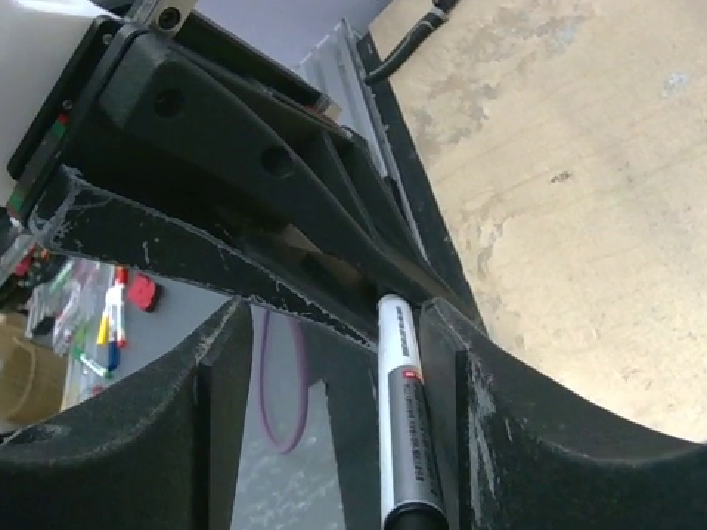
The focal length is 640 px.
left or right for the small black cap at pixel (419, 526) Right
